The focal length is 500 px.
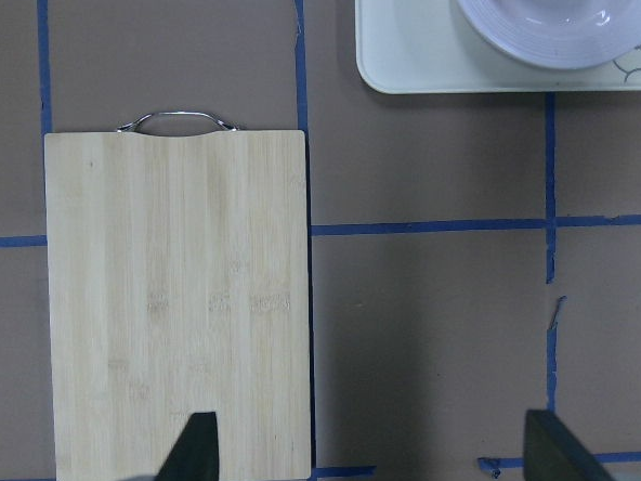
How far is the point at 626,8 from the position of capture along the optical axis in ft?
1.537

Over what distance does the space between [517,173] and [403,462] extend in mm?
303

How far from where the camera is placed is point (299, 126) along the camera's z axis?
1.556ft

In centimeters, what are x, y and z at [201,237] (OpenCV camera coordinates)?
(-11.1, -0.3, 47.0)

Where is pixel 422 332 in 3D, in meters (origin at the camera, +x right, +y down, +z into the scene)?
(0.099, 0.089, 0.484)

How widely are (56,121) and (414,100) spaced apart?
335 mm

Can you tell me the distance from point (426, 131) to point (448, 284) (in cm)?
14.9

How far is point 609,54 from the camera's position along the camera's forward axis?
0.457 metres

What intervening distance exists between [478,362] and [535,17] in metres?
0.336

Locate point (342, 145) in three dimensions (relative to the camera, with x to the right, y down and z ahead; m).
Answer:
(0.021, -0.090, 0.476)

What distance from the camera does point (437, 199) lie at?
1.576 ft

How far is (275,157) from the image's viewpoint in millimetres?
470

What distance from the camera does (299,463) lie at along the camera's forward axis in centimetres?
48.1

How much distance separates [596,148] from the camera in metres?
0.483

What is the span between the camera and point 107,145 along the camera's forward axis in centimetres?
46.5

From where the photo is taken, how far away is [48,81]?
46.8 cm

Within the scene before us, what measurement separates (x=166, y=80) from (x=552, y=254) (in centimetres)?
40.4

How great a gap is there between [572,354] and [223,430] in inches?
13.64
